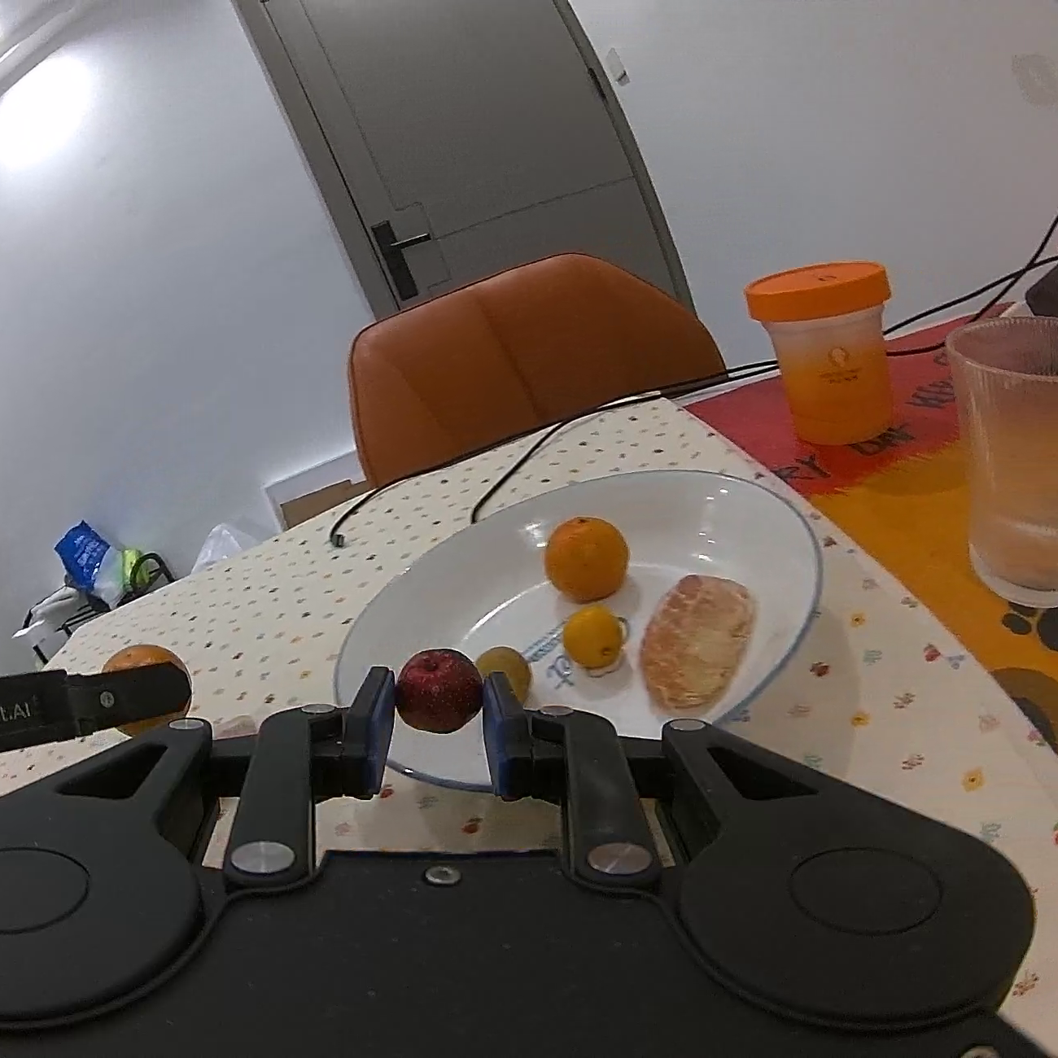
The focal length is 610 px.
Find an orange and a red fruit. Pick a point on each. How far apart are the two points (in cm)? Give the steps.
Orange: at (586, 556), depth ≈ 27.7 cm
Red fruit: at (441, 688), depth ≈ 13.0 cm
Offset in the image plane ≈ 7.1 cm
Depth offset = 27.7 - 13.0 = 14.7 cm
Straight-line distance = √(offset in the image plane² + depth offset²) = √(7.1² + 14.7²) = 16.3 cm
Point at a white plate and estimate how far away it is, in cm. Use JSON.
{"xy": [477, 592], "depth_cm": 31.7}
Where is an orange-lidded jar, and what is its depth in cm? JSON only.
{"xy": [821, 313], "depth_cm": 29.2}
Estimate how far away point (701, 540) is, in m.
0.272
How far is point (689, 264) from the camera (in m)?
1.494
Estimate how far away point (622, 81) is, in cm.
124.8
